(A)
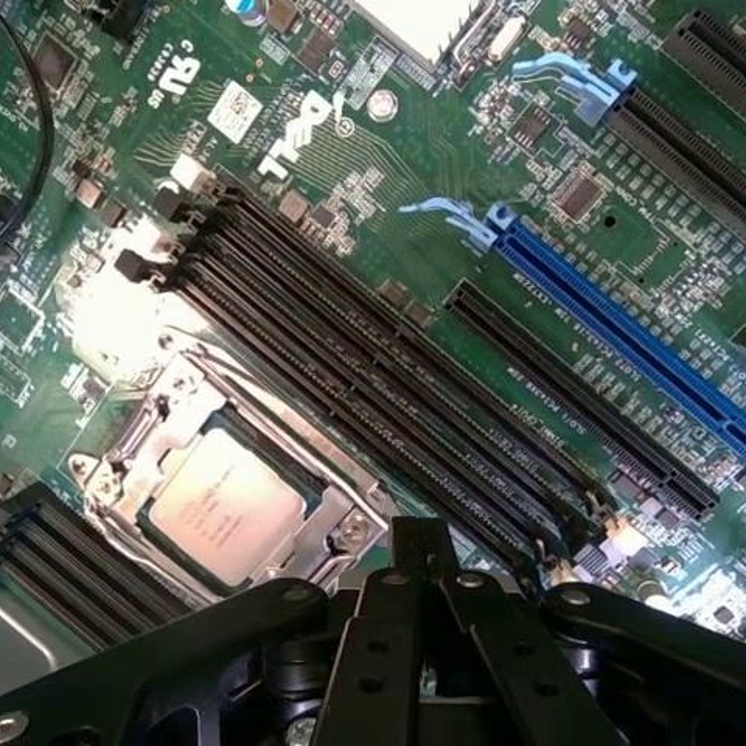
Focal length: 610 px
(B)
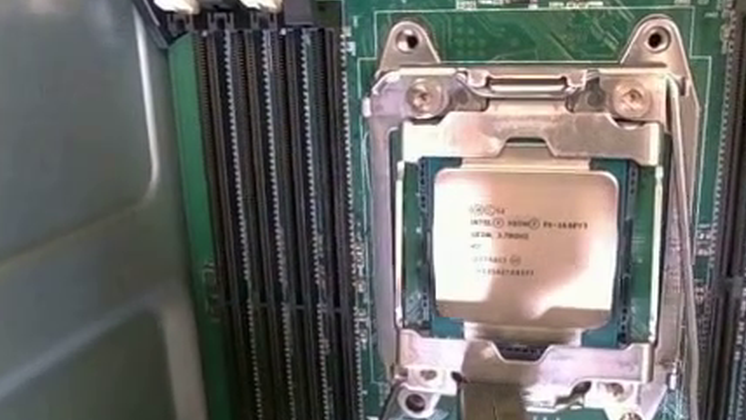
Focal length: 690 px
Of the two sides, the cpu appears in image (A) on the left.
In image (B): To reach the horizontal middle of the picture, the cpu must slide left.
